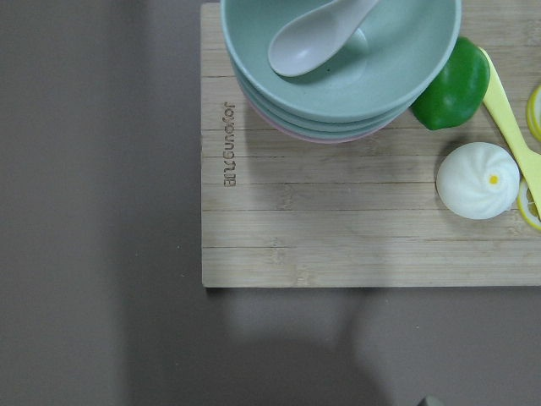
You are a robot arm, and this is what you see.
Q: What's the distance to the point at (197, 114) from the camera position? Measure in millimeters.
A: 337 mm.
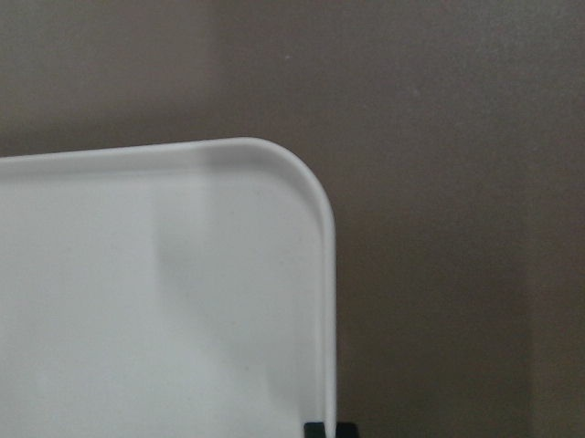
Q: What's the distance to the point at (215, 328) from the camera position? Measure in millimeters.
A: 197 mm.
